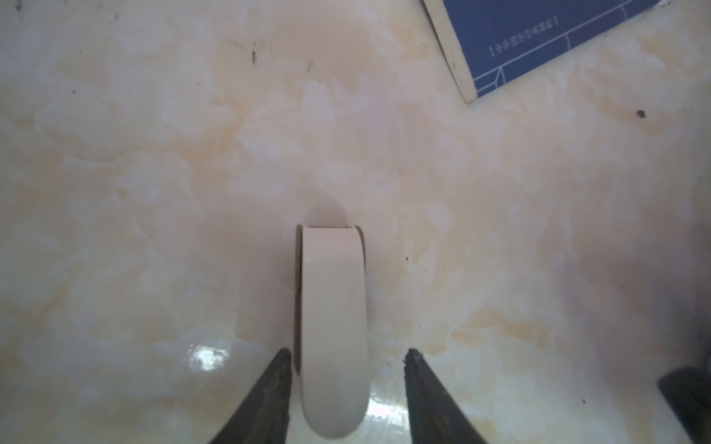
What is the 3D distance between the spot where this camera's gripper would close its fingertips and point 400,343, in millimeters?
40

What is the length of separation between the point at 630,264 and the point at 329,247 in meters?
0.188

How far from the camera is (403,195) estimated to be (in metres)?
0.128

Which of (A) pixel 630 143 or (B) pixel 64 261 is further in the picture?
(A) pixel 630 143

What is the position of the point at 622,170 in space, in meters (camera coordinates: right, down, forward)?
(0.171, -0.030, 0.153)

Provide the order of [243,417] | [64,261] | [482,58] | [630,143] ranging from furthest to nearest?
[630,143]
[482,58]
[64,261]
[243,417]

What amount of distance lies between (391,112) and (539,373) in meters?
0.154

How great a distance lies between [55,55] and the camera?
0.106 m

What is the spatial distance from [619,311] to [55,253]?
28.5 centimetres

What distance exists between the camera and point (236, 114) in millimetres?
117

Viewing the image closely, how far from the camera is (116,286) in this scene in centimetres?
10.4

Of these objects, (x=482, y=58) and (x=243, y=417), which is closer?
(x=243, y=417)

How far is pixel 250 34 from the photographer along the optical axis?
120 millimetres

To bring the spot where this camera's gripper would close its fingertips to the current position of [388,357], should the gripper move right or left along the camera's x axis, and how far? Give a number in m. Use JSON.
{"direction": "right", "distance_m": 0.021}

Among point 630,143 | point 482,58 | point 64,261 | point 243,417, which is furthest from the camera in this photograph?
point 630,143

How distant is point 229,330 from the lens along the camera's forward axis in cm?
11.0

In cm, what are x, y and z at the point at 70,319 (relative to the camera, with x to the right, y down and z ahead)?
(-11.1, 3.7, 10.0)

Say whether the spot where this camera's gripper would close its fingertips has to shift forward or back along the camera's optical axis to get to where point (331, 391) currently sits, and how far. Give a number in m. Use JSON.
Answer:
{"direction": "back", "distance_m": 0.017}

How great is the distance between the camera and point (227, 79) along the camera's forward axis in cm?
11.7

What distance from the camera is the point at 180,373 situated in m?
0.106

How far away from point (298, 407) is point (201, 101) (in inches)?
5.45

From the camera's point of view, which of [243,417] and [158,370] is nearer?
[243,417]

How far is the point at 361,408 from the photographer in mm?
78

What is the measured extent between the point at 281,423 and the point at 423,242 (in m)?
0.093

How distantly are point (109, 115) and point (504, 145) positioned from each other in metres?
0.195

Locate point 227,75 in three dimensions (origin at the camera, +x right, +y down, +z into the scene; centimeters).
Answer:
(-5.6, -6.4, 11.7)

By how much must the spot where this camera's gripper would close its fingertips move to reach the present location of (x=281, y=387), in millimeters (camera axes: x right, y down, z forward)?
(-20, -1, -14)
